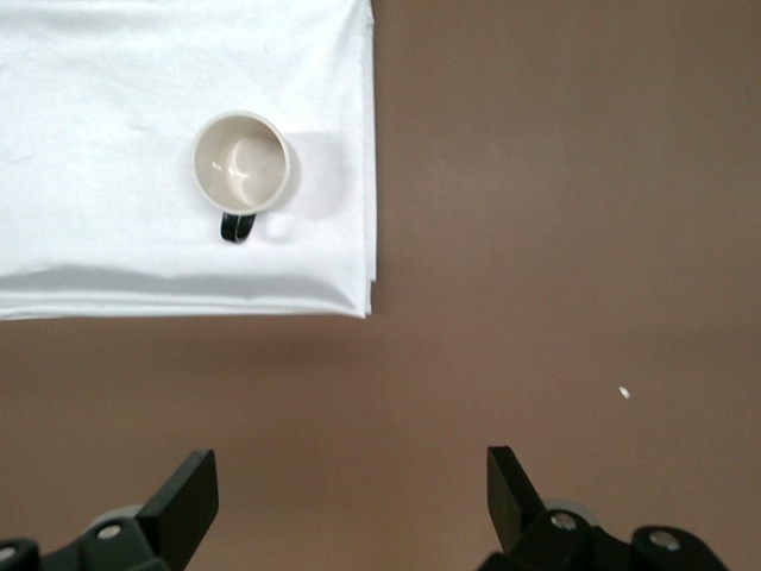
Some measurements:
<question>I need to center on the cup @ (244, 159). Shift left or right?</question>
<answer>Left</answer>
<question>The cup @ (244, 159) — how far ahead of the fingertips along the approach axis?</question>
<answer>14.6 in</answer>
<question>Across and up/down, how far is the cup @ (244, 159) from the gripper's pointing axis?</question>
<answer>5.6 in to the left, 6.3 in up</answer>
